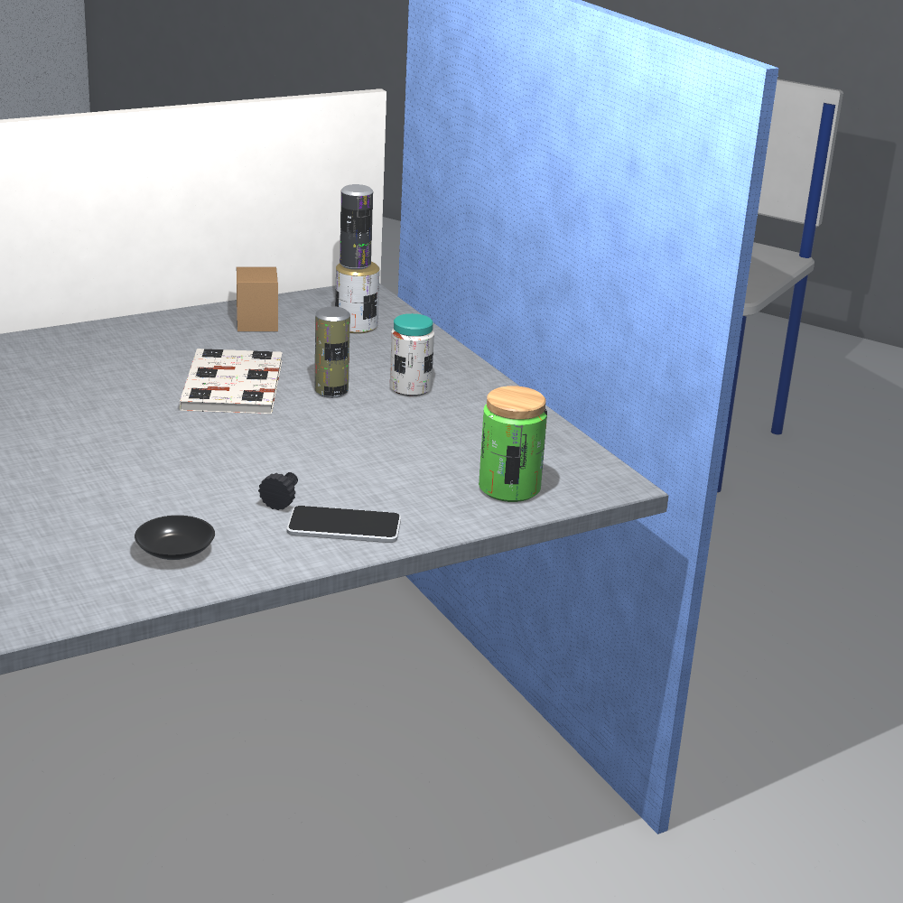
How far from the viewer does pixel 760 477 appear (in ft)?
11.80

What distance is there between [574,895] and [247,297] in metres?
1.09

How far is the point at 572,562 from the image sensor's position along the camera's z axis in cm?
253.5

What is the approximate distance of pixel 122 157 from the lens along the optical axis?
2.52 meters

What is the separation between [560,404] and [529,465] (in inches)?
16.12

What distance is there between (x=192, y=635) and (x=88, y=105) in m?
3.37

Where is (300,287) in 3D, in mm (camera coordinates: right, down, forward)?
(-274, -296, 2787)

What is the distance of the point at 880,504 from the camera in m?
3.50

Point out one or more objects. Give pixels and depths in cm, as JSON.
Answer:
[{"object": "bolt", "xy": [278, 490], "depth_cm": 204.4}]

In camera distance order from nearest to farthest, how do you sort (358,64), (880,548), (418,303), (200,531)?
(200,531) → (418,303) → (880,548) → (358,64)

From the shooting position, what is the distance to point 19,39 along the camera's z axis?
210.25 inches

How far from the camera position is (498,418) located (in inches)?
81.17

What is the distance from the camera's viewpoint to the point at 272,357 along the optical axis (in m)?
2.47

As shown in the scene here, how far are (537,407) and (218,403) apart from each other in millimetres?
529

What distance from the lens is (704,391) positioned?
214.0 centimetres

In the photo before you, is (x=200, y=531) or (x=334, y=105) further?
(x=334, y=105)

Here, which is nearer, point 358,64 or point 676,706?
point 676,706

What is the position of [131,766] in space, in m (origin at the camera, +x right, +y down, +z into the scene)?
(-0.528, 0.519, 2.542)
